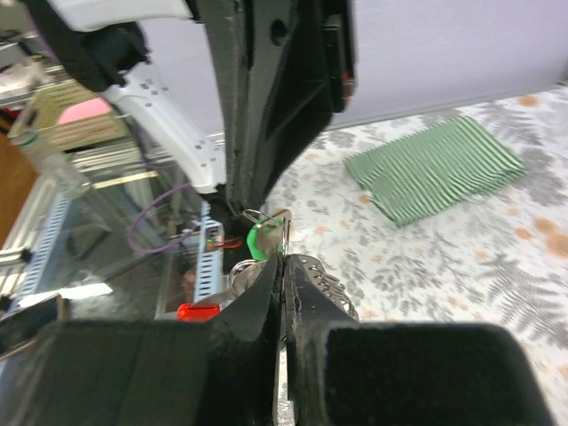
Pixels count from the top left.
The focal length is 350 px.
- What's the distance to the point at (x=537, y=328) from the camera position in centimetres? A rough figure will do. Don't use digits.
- Forty-seven centimetres.
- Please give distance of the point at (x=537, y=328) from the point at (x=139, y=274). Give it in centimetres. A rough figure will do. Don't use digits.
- Sixty-five centimetres.
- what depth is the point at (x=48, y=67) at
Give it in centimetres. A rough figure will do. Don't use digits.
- One hundred fifteen centimetres.
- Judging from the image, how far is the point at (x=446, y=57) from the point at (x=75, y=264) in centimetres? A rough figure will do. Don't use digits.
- Eighty-nine centimetres.
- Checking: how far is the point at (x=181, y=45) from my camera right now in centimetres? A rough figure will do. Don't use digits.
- Sixty-eight centimetres.
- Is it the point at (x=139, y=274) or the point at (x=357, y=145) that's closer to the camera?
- The point at (x=139, y=274).
